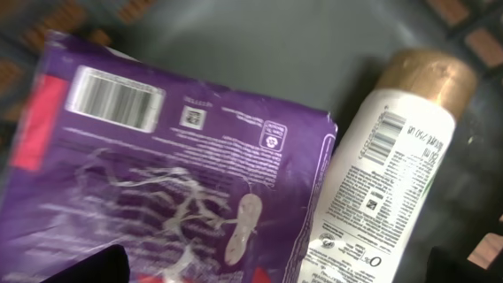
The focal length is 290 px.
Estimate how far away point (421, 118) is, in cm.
14.2
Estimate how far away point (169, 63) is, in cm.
17.3
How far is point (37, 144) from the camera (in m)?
0.110
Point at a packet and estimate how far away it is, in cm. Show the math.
Pixel: (169, 164)
Endpoints: (11, 165), (306, 247)
Size in pixels = sqrt((306 - 11)**2 + (247 - 165)**2) = 306 px
True size ~ 12.1 cm
Distance from the camera = focal length * true size / size in pixels = 290 * 12.1 / 306 = 11.5 cm
